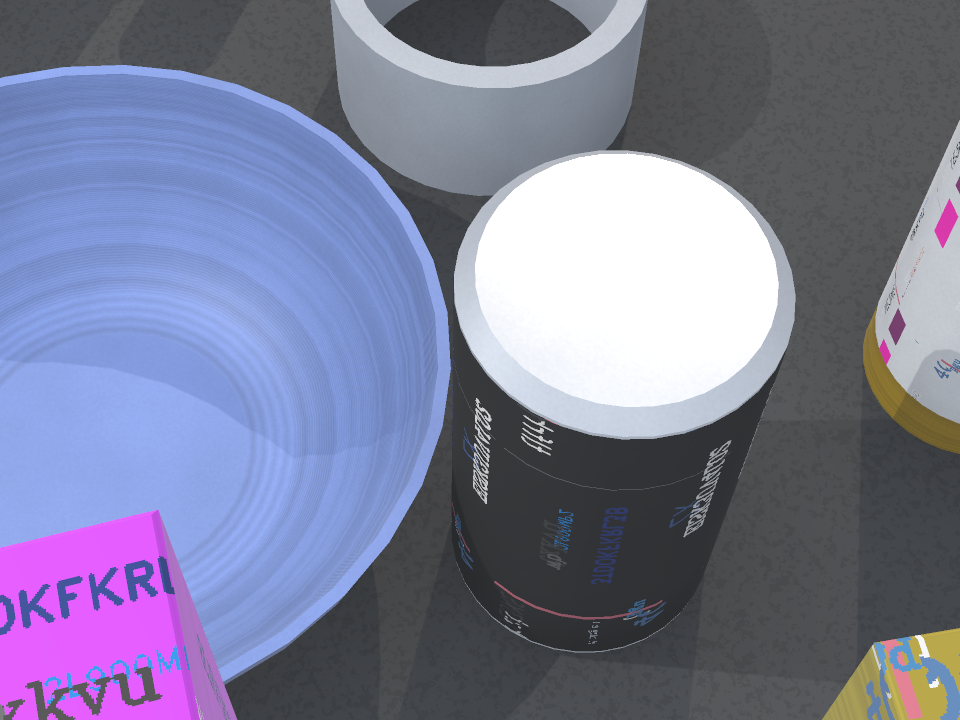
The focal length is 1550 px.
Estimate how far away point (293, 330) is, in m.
0.418
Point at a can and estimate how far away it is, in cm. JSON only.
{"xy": [607, 390], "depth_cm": 28.3}
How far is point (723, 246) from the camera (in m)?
0.300
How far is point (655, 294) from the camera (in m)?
0.294
